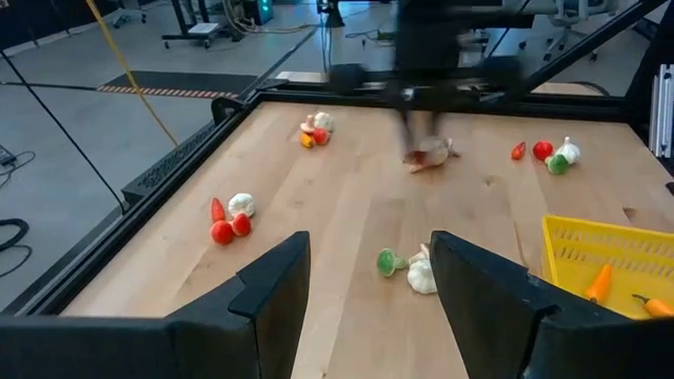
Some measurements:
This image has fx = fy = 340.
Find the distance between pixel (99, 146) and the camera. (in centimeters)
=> ~252.9 cm
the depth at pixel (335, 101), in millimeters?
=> ~739 mm
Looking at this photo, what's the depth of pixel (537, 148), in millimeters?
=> ~542 mm
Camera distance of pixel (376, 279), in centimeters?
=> ~38.4 cm
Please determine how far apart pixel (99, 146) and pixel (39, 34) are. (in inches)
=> ~137.1 in
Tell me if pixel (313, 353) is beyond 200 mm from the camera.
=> yes
